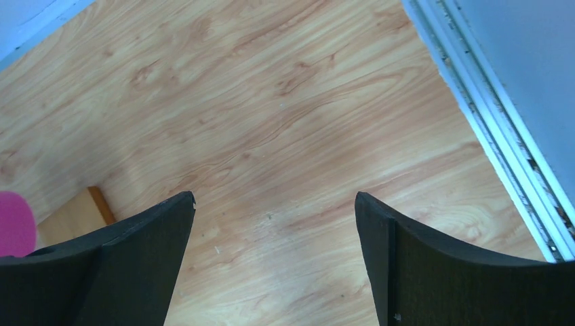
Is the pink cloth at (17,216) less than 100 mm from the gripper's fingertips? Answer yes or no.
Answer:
no
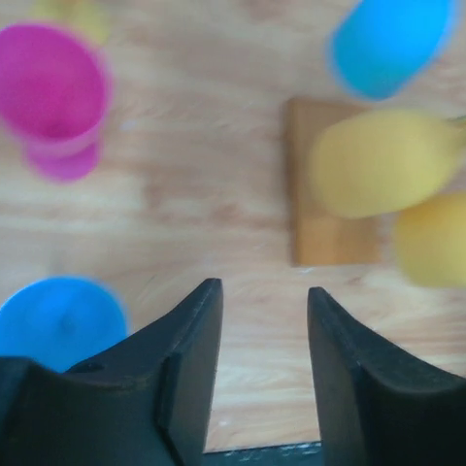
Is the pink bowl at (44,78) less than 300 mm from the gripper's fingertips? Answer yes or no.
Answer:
yes
